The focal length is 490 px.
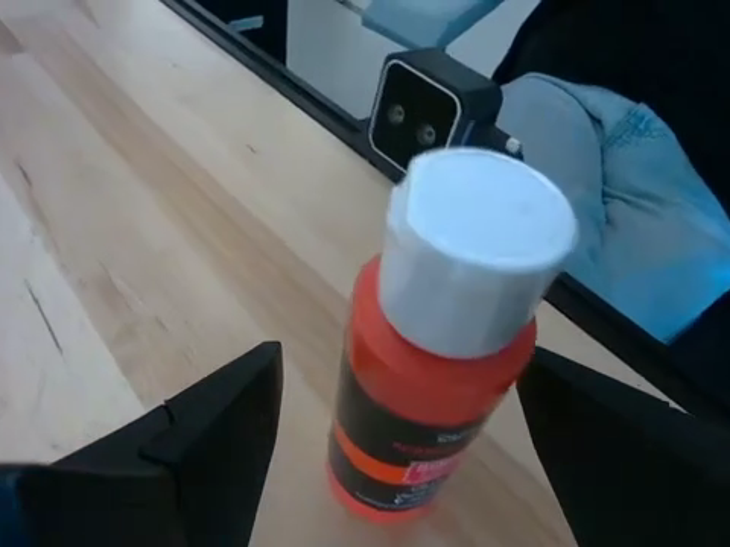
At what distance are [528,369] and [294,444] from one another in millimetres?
77

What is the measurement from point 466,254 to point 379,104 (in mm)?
169

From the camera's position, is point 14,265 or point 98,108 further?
point 98,108

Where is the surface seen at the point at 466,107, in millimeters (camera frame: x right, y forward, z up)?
(39, 190, 64)

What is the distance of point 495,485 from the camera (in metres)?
0.145

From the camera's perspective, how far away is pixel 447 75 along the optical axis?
19.5 centimetres

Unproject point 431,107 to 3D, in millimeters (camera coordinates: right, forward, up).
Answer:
(27, 199, 67)

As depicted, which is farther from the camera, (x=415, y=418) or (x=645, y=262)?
(x=645, y=262)

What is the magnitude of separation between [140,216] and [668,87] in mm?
521

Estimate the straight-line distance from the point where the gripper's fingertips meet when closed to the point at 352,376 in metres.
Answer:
0.020

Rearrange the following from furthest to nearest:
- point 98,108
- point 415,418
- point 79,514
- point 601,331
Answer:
point 98,108 > point 601,331 > point 415,418 > point 79,514

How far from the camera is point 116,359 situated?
15.5 centimetres

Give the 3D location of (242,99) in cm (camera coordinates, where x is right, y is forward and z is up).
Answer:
(-6.7, 26.8, 9.5)

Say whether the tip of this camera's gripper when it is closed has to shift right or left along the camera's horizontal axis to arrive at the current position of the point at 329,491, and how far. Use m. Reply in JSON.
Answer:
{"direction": "left", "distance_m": 0.018}

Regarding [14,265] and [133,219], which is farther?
[133,219]

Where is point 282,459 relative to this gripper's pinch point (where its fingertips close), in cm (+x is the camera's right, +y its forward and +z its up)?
(-3.2, 3.2, -3.4)

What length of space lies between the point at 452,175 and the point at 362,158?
177 millimetres

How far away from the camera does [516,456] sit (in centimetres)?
15.2

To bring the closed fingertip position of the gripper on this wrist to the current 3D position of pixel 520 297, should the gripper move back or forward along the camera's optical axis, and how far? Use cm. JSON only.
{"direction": "back", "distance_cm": 4.2}

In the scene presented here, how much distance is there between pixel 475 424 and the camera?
90 millimetres

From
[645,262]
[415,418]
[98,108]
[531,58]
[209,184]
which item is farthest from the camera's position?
[531,58]

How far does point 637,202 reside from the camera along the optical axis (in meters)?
0.481

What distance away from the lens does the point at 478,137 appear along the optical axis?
0.197m

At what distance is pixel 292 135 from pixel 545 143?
31.2 cm

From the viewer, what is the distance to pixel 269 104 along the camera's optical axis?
268 mm

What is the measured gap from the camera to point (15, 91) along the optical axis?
0.244 metres

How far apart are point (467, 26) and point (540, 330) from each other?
48.5cm
